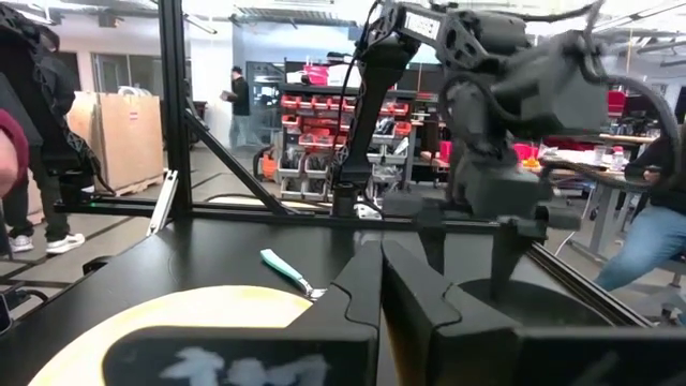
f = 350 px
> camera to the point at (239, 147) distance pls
Around 4.99 meters.
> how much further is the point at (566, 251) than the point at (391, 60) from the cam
2.17 meters more distance.
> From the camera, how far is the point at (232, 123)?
The point at (232, 123) sits about 4.96 meters away.
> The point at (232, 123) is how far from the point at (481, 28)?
~5.02 meters
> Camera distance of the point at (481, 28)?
Close to 0.33 meters.
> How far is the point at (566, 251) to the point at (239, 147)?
Approximately 4.12 meters.
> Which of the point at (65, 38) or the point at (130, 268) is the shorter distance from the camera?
I'd say the point at (130, 268).
